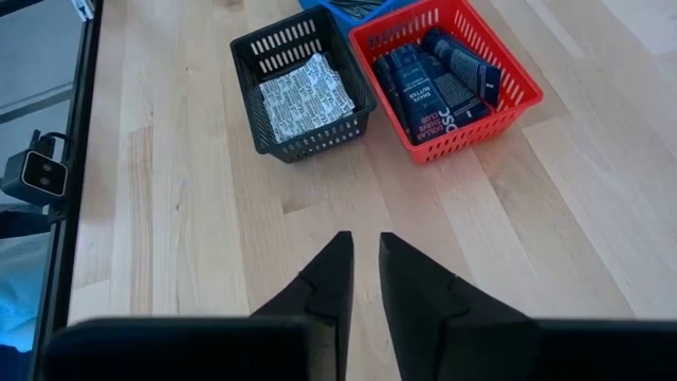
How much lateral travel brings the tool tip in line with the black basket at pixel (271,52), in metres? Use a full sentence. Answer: The left/right gap between the gripper fingers and the black basket at pixel (271,52) measures 0.085 metres left.
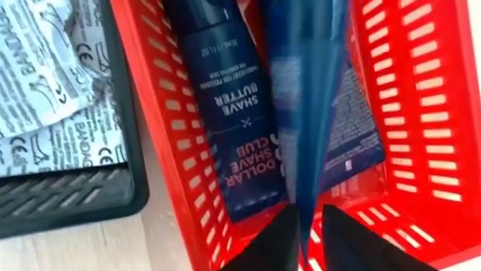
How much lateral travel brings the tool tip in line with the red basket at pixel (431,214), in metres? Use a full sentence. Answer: The left/right gap between the gripper fingers and the red basket at pixel (431,214) measures 0.058 metres right.
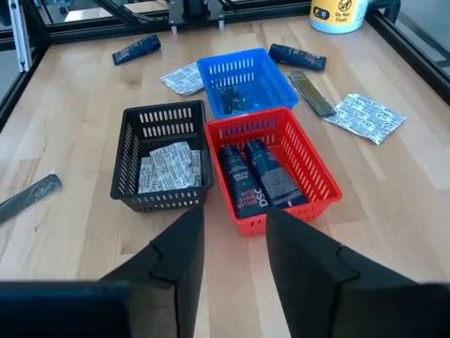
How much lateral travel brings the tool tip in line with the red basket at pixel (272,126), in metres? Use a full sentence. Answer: The left/right gap between the gripper fingers and the red basket at pixel (272,126) measures 0.072 metres right.
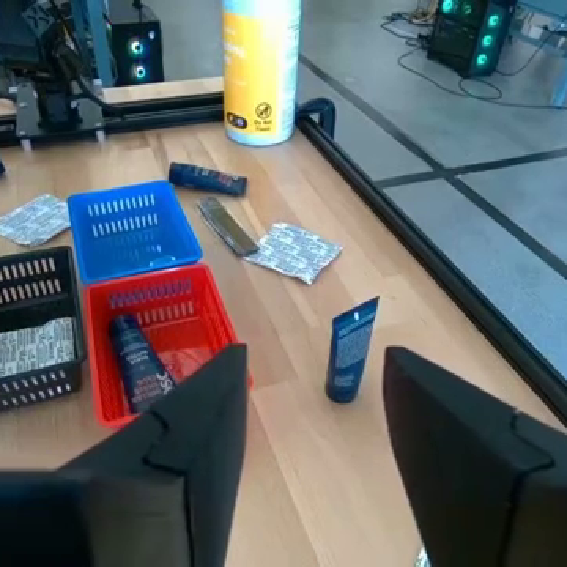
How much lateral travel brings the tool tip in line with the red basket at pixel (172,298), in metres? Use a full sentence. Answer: The left/right gap between the gripper fingers and the red basket at pixel (172,298) measures 0.107 metres left.
